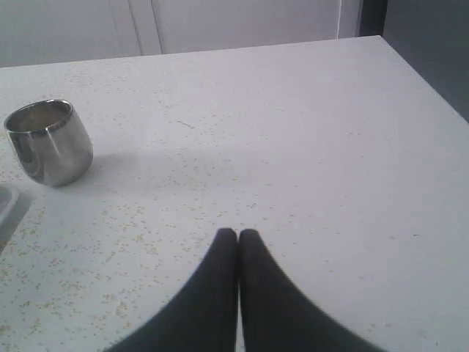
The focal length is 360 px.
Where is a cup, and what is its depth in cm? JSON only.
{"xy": [50, 143], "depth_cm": 36.3}
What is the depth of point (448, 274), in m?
0.300
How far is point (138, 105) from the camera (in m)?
0.545
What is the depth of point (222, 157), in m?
0.442
